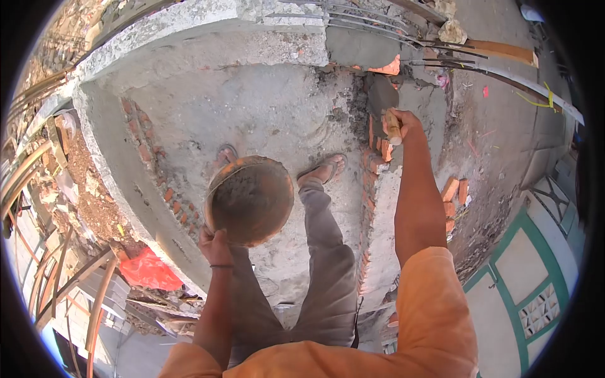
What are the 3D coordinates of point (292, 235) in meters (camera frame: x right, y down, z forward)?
(-0.017, 0.291, 1.092)

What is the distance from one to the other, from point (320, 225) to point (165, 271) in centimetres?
69.7

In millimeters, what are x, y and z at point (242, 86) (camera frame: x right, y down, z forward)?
(-196, -370, 635)

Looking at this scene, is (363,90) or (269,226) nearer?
(269,226)

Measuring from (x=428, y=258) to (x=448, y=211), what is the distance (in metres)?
1.016

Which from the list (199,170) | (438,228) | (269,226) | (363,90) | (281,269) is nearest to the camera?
(438,228)

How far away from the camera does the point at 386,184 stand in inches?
26.77

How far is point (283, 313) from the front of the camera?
1.668 m

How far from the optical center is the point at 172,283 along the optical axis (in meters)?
0.766

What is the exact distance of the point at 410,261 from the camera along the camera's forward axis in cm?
21.8

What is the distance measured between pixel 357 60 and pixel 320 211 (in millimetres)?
524

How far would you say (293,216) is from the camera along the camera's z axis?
3.302 ft

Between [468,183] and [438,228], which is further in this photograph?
[468,183]

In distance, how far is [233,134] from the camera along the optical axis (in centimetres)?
76.9

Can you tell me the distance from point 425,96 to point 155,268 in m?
1.314

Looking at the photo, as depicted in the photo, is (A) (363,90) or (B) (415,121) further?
(A) (363,90)

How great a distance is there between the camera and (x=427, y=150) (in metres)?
0.332

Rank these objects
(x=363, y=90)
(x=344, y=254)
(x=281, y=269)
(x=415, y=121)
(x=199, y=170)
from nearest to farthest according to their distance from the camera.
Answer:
(x=415, y=121) < (x=344, y=254) < (x=363, y=90) < (x=199, y=170) < (x=281, y=269)

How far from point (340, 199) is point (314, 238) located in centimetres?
40.1

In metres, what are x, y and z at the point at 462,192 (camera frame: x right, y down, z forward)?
(1.079, 0.048, 0.902)

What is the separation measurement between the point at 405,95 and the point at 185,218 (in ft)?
3.382

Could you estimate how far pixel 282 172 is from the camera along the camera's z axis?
0.516m

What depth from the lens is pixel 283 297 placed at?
1.531m
